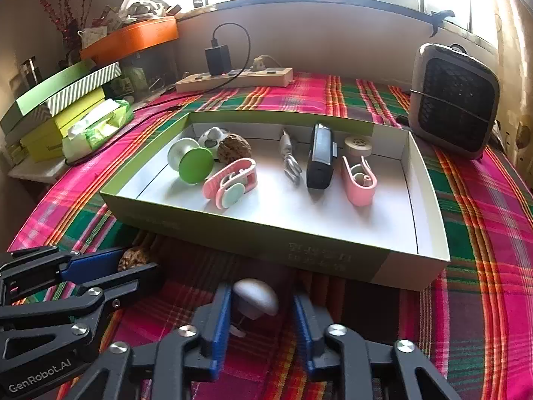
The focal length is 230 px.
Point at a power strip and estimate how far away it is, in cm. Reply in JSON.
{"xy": [271, 77], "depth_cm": 36.4}
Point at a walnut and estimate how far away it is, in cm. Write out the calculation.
Pixel: (234, 148)
Endpoints: (217, 152), (248, 143)
Apparent size = √((248 − 217)² + (152 − 143)²) = 32 px
Physical size ≈ 2.8 cm
Depth = focal length × physical size ÷ apparent size = 230 × 2.8 ÷ 32 = 20.1 cm
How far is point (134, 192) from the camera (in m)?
0.19
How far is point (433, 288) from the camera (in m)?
0.11
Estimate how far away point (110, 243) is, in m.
0.17
